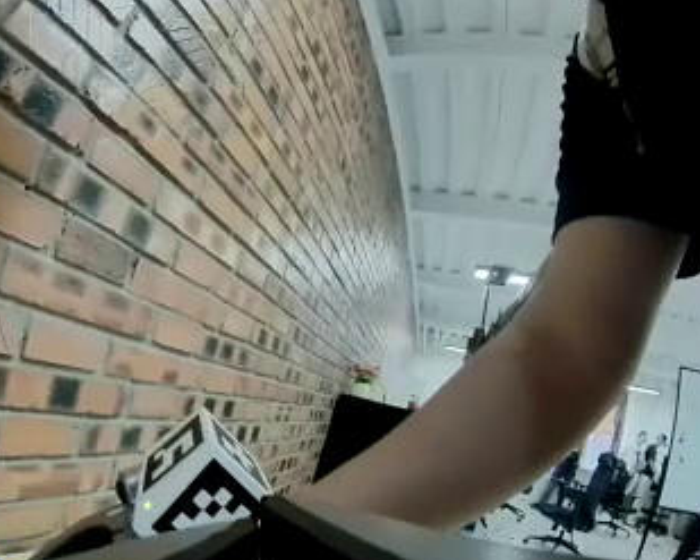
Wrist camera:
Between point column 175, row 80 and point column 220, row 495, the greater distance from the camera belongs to point column 175, row 80.
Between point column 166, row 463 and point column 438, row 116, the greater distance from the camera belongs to point column 438, row 116.
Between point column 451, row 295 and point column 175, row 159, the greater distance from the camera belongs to point column 451, row 295.
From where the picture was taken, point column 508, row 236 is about three hundred seventy-five centimetres away.
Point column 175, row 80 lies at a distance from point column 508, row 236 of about three hundred eighty-four centimetres.
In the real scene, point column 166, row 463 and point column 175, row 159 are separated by forty-six centimetres, point to point.
